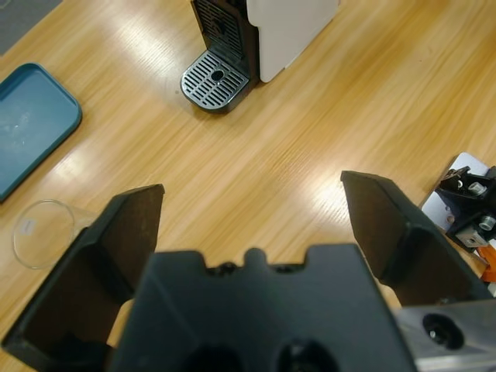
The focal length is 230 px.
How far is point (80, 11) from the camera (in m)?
0.390
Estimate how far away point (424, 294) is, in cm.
7.2
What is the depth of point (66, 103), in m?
0.350
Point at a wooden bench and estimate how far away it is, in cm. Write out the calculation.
Pixel: (311, 139)
Opposite edges: (36, 170), (443, 170)
Size in the image = 443 - 36 = 407 px
Real size: about 57.9 cm
Depth = focal length * real size / size in the image = 230 * 57.9 / 407 = 32.7 cm
